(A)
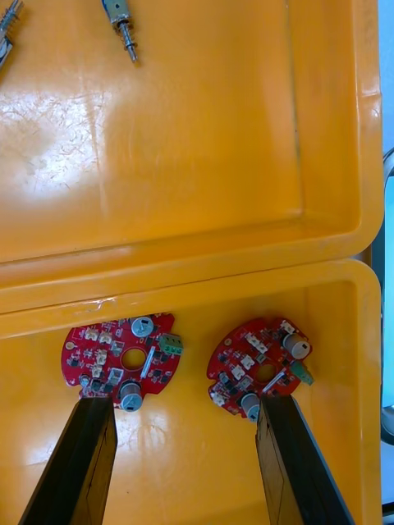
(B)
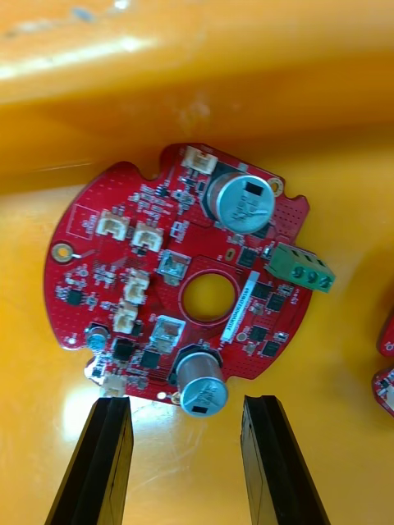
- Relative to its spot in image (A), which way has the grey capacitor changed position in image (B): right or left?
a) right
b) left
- b)
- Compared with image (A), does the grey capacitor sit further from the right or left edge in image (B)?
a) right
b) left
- a)
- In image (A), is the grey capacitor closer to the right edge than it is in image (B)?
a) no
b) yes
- b)
